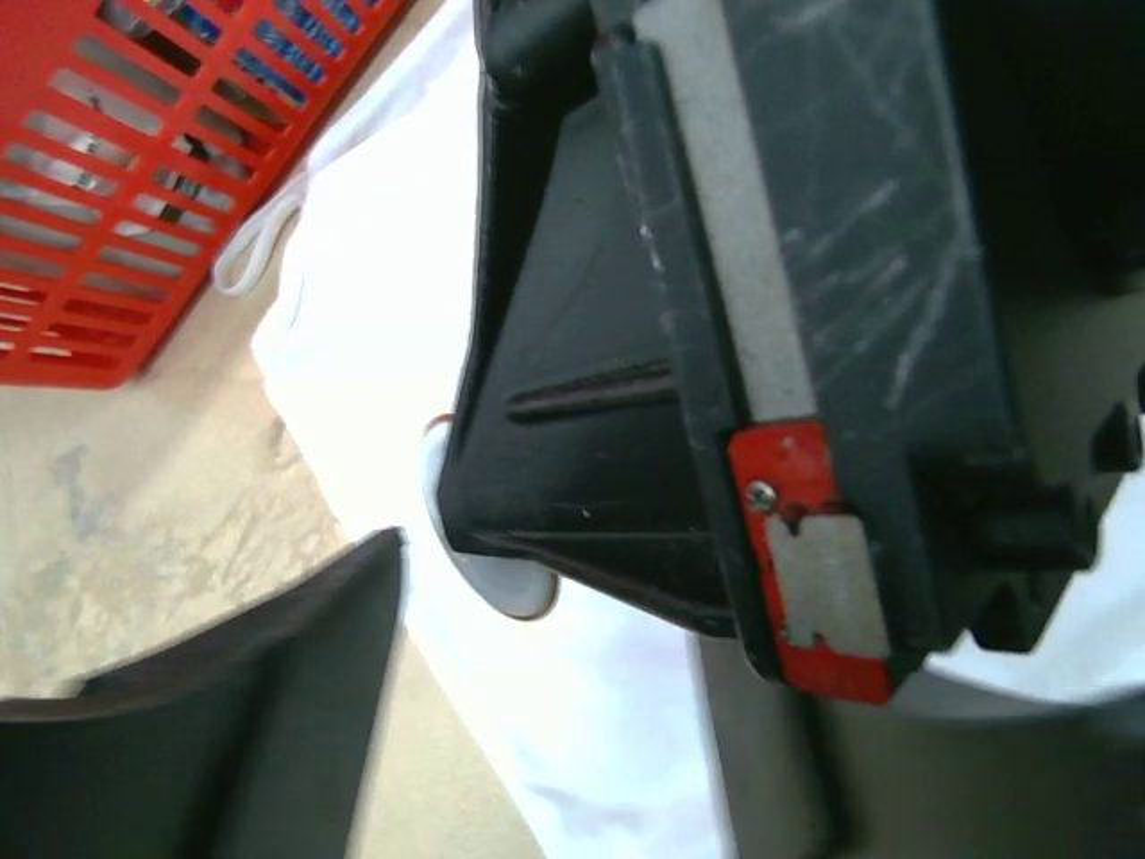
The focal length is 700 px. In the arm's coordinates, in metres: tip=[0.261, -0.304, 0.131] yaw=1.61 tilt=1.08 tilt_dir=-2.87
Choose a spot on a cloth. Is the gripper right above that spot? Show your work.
Cloth: at (582, 698)
Where the gripper would land: (545, 550)
Offset right in the image ≈ -0.039 m, ignoring height (the point only appears right of the landing spot because of the viewpoint)
Offset up in the image ≈ -0.051 m
Image right, in the arm's axes = (cos(yaw), sin(yaw)) = (cos(1.61), sin(1.61)) = (-0.039, 0.999)
Image up, in the arm's axes = (-sin(yaw), cos(yaw)) = (-0.999, -0.039)
Move = offset right · image right + offset up · image up = -0.039 · (-0.039, 0.999) + (-0.051) · (-0.999, -0.039) = (0.052, -0.037) m
New position = tip + move = (0.261, -0.304) + (0.052, -0.037) = (0.313, -0.341) m
Length of the move = √(0.052² + (-0.037)²) = 0.064 m
Lined up (within 0.02 m)? 0.064 ≥ 0.02, so no
